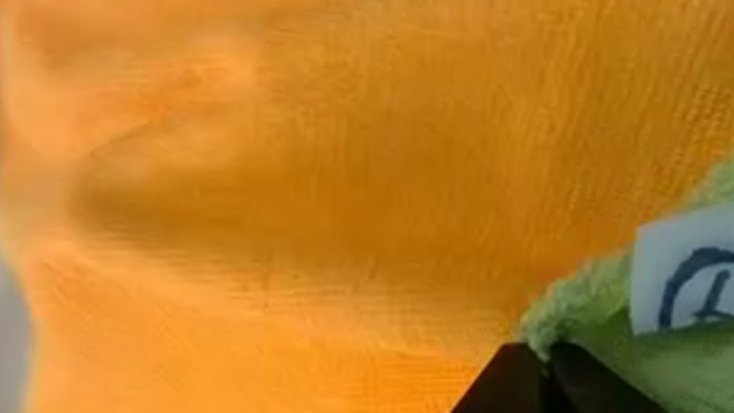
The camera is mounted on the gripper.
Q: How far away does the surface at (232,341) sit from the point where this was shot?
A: approx. 16.2 cm
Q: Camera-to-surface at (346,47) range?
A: approx. 13.8 cm
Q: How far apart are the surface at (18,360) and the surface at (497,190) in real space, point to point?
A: approx. 14.5 cm
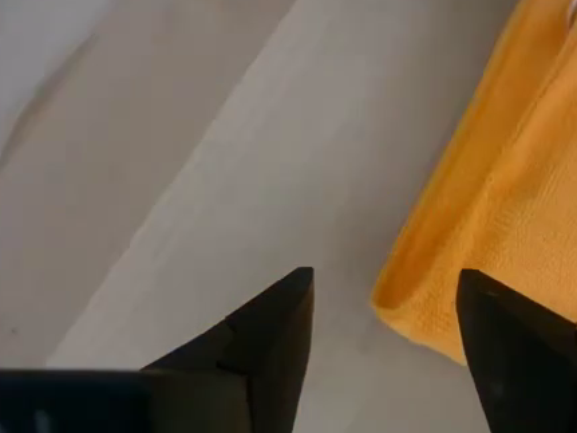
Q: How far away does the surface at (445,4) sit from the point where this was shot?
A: approx. 14.2 cm
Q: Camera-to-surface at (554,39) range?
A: approx. 13.5 cm
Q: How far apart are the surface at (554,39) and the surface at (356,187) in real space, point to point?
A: approx. 8.4 cm
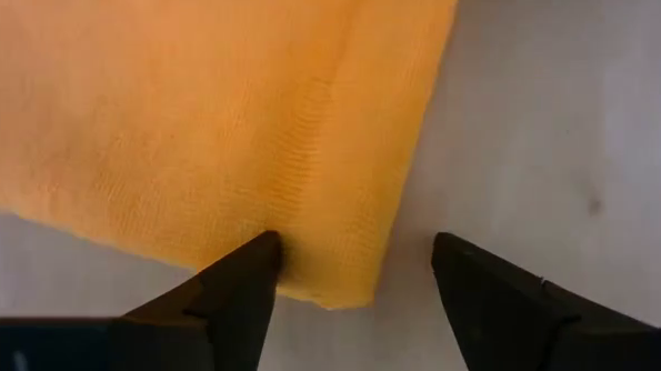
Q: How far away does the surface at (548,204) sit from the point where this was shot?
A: approx. 11.0 cm
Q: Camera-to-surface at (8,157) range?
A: approx. 11.5 cm
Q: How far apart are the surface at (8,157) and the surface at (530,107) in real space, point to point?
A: approx. 16.9 cm
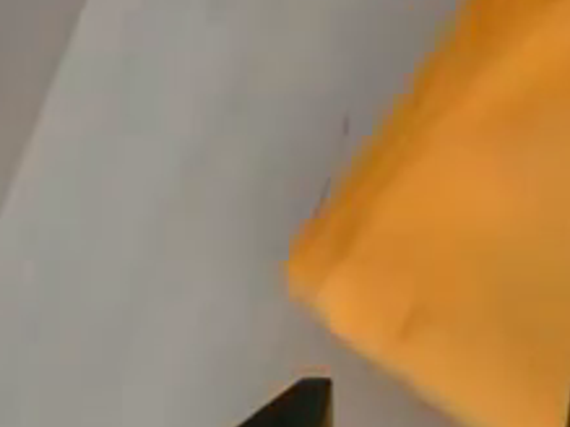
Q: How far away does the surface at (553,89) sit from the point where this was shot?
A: approx. 20.2 cm
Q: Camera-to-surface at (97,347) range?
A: approx. 21.8 cm
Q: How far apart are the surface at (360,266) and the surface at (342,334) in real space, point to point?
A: approx. 1.7 cm
